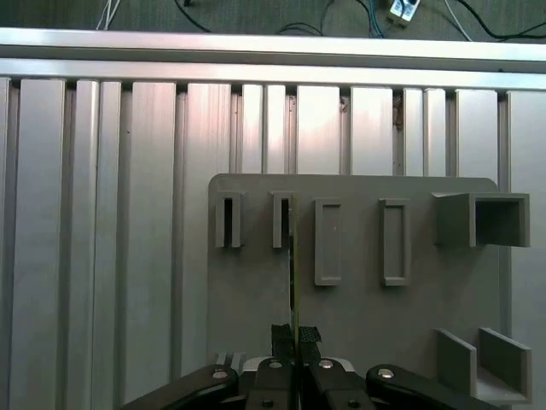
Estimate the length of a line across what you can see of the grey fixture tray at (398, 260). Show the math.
Physical span ≈ 20.5 cm
Edges: (208, 286), (499, 291)
Span in the image = √((499 − 208)² + (291 − 286)²) = 291 px
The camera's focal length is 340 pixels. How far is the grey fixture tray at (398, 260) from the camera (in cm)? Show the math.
Distance from the camera = focal length × physical span / span in the image = 340 × 20.5 / 291 = 24.0 cm
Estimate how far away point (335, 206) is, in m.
0.226
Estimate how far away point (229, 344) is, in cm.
23.0
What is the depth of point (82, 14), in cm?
108.3
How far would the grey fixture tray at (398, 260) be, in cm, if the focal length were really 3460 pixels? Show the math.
Distance from the camera = focal length × physical span / span in the image = 3460 × 20.5 / 291 = 243.7 cm
